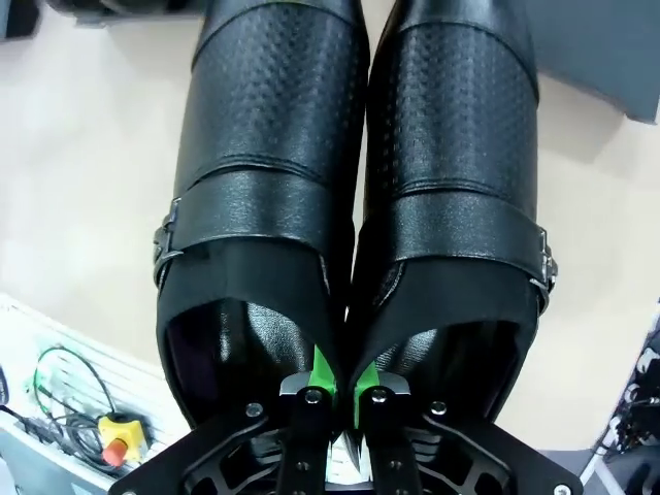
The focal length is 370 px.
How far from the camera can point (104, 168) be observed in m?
0.366

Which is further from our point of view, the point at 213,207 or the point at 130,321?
the point at 130,321

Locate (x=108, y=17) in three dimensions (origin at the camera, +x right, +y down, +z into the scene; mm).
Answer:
(-224, -239, 274)

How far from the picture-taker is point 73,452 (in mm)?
604

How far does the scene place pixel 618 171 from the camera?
0.963 ft

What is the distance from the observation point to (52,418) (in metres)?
0.554

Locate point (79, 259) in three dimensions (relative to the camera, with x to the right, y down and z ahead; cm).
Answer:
(-31.0, 0.6, 39.1)

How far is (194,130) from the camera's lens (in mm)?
129

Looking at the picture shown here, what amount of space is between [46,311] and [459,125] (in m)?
0.548

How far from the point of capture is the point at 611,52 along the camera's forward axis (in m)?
0.216

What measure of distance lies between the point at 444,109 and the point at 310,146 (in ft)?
0.156

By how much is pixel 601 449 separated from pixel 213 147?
1.742 m

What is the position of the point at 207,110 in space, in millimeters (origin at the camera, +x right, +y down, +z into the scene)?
(-45, -53, 125)

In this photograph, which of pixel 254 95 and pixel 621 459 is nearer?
pixel 254 95

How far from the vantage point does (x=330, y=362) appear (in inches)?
4.32

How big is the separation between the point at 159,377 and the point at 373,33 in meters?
0.588

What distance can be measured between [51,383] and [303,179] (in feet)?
2.616

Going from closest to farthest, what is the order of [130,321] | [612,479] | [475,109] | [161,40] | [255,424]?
1. [255,424]
2. [475,109]
3. [161,40]
4. [130,321]
5. [612,479]

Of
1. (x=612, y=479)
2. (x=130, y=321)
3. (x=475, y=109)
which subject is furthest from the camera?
(x=612, y=479)

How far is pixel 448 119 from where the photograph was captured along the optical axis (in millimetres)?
117

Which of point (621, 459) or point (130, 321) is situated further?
point (621, 459)

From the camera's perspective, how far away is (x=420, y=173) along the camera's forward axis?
0.119 m

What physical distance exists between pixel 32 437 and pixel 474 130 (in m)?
1.015
